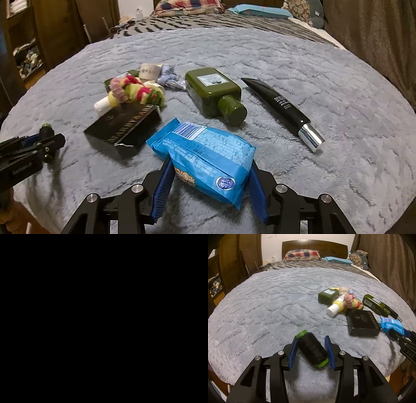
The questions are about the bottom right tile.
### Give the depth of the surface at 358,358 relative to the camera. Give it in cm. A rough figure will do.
I'd estimate 7 centimeters.

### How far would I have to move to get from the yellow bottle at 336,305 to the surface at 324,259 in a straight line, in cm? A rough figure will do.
I'd say 150 centimeters.

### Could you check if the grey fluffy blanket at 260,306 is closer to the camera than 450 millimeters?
Yes.

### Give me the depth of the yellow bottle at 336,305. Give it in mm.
180 millimeters or so.

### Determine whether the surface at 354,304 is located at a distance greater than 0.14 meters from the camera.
Yes.

